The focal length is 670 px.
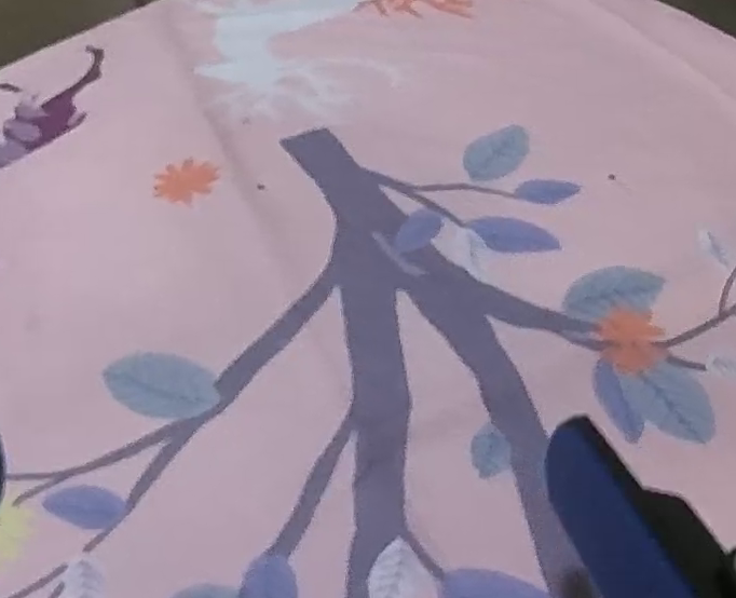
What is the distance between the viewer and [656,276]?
250 millimetres

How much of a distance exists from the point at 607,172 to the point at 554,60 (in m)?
0.097

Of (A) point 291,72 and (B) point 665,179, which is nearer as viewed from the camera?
(B) point 665,179

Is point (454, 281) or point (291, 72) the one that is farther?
point (291, 72)

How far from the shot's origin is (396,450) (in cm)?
21.1

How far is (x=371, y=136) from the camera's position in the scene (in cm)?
31.8

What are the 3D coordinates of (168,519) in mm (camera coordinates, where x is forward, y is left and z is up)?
(197, 61, -71)

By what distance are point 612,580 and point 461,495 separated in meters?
0.104

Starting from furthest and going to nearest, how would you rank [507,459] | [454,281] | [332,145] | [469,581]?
[332,145] > [454,281] > [507,459] > [469,581]

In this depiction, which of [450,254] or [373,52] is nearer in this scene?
[450,254]

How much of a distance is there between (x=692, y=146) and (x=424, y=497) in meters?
0.220

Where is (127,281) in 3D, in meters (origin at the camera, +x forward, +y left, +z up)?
(0.267, 0.101, 0.007)

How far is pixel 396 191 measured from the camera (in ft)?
0.956

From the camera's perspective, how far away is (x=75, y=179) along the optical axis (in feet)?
1.037

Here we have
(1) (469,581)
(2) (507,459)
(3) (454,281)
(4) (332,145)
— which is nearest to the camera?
(1) (469,581)

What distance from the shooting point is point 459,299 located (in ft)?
0.821

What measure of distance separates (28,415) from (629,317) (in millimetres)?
228

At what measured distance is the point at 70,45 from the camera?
1.431 ft

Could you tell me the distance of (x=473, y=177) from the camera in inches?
11.54

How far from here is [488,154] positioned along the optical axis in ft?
0.995

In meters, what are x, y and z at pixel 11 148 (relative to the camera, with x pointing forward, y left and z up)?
(0.345, 0.209, 0.088)

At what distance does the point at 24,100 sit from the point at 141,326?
0.239 metres

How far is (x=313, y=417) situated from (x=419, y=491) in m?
0.044
